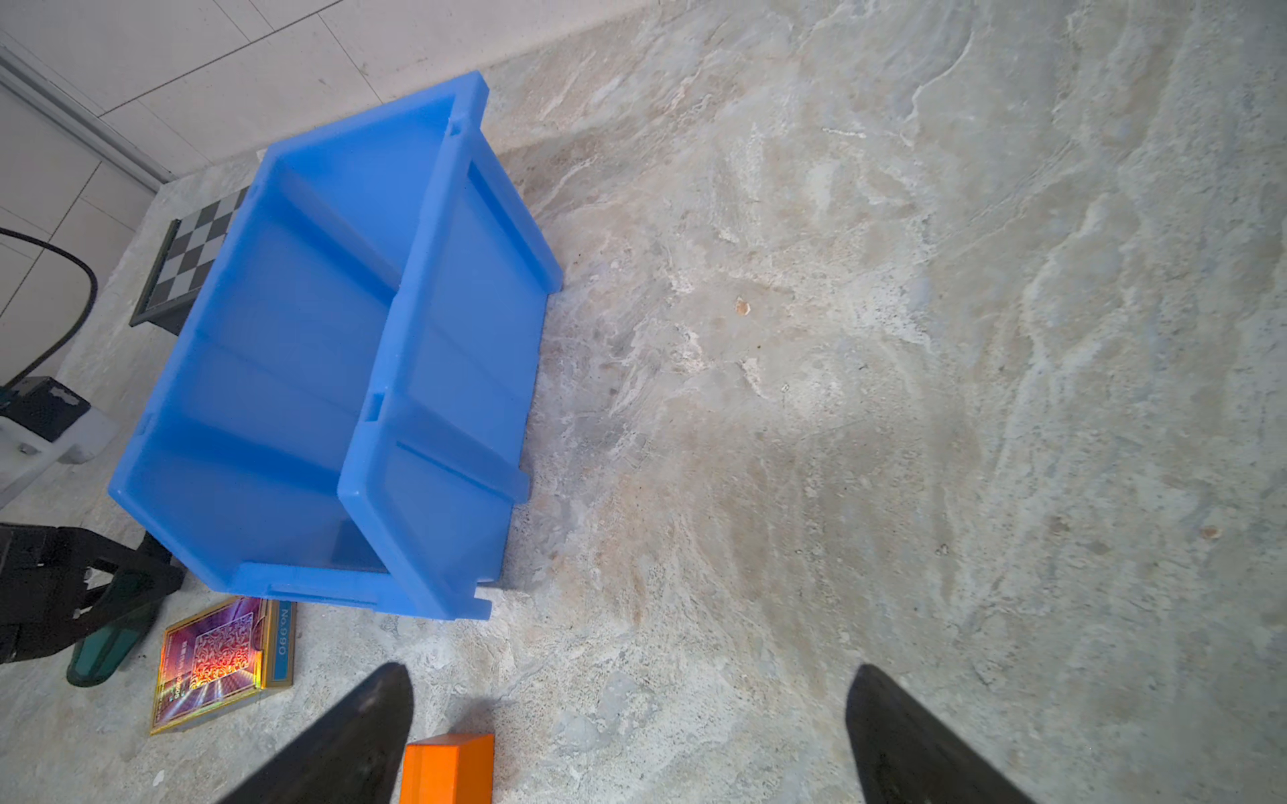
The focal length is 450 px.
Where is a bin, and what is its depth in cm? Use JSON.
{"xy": [319, 470], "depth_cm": 29.0}
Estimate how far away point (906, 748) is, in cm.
7.3
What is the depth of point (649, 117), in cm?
34.6
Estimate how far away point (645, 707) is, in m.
0.20
